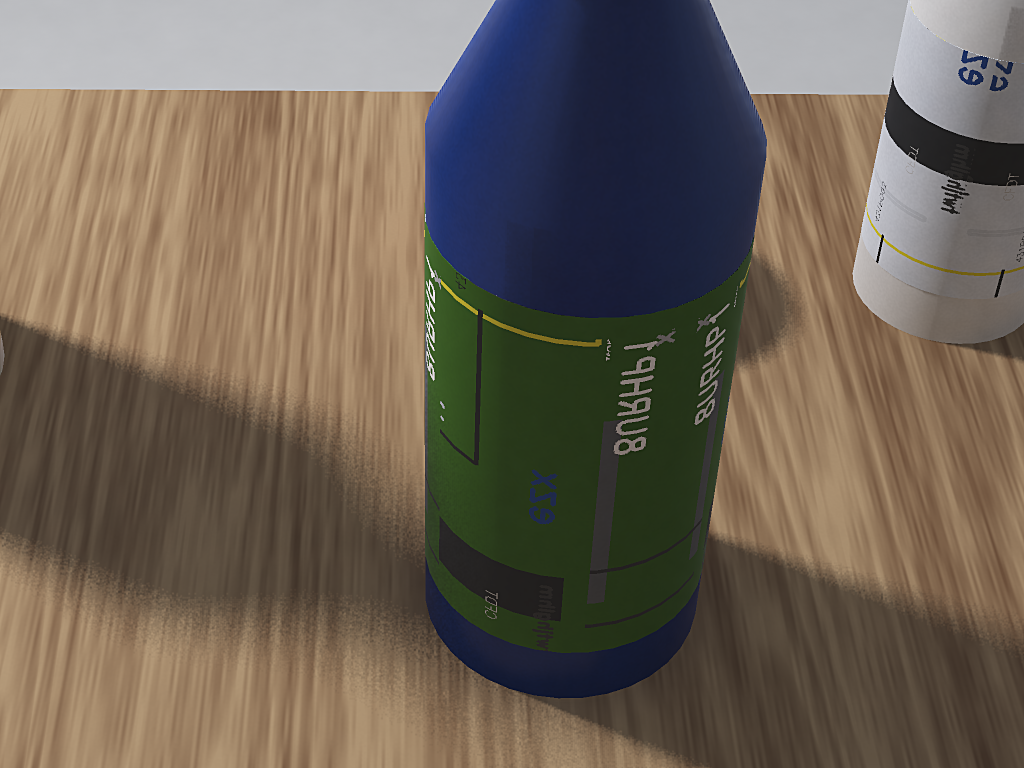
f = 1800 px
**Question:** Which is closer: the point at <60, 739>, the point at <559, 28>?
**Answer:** the point at <559, 28>

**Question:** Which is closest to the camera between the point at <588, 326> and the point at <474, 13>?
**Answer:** the point at <588, 326>

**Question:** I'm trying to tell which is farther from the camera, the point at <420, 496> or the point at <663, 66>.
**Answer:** the point at <420, 496>

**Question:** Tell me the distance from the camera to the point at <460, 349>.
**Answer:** ~32.3cm

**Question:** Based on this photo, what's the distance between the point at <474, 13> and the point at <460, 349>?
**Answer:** ~175.2cm

